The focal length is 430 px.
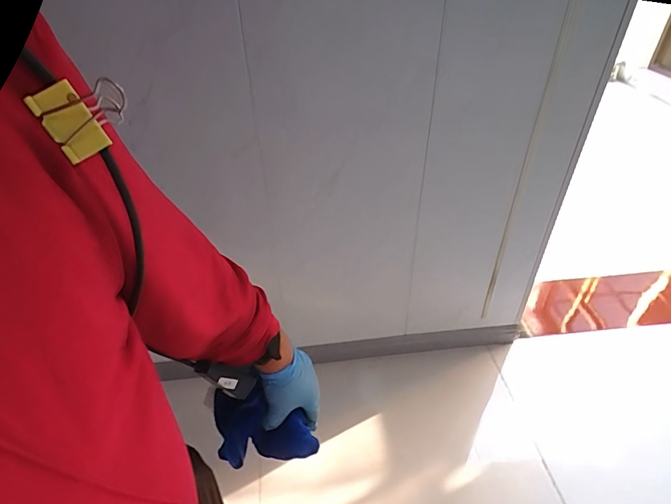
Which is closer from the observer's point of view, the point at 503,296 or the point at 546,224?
the point at 546,224

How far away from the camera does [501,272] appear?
129.3 cm

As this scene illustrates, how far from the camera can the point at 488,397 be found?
137.4 cm

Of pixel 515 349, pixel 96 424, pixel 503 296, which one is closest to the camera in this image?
pixel 96 424

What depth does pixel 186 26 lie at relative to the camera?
3.108 ft

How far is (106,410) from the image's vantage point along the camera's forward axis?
206 mm

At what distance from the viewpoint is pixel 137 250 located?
9.62 inches

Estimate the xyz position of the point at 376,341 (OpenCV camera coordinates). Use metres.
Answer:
(0.135, 0.294, 1.407)

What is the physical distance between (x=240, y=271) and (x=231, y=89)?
687 millimetres

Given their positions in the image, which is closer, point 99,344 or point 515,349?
point 99,344

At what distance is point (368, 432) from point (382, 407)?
177mm

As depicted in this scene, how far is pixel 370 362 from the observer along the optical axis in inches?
57.24

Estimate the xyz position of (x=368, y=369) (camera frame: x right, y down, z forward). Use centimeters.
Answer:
(11.2, 39.5, 144.5)

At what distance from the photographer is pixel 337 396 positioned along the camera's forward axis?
1.407 m

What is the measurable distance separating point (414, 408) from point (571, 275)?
2.537ft

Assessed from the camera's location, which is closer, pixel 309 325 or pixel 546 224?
pixel 546 224

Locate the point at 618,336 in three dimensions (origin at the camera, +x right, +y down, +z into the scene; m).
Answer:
(0.918, 0.275, 1.397)

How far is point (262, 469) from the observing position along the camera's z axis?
1.150m

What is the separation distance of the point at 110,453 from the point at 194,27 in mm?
958

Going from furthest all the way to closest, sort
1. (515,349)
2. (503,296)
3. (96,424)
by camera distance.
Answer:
(515,349), (503,296), (96,424)

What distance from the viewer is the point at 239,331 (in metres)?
0.454

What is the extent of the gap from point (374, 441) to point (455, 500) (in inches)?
9.94

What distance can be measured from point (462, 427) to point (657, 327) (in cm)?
74.6
